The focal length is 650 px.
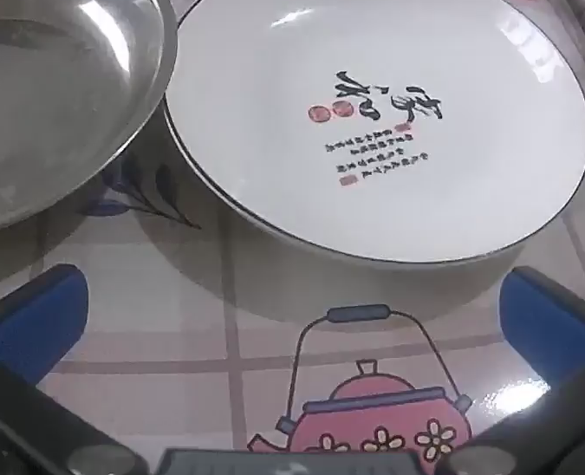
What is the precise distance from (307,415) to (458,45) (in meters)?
0.193

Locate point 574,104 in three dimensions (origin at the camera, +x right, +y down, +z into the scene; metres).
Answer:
(0.124, -0.055, 0.261)

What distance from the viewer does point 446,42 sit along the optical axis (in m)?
0.304

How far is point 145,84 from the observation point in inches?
10.09

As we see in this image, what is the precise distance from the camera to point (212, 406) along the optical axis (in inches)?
8.32

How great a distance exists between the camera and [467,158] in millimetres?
270

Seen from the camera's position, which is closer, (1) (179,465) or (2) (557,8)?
(1) (179,465)

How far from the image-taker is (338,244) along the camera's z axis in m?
0.236

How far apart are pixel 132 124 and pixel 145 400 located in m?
0.099

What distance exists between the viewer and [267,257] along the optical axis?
24.6 centimetres

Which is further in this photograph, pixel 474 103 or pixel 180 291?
pixel 474 103

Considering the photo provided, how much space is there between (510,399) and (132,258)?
5.82 inches

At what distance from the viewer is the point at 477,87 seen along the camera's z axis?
29.1cm

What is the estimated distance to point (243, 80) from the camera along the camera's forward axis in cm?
27.9

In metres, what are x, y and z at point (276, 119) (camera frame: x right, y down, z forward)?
(-0.007, -0.051, 0.275)

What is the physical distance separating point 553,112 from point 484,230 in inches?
2.88

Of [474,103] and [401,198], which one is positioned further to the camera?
[474,103]
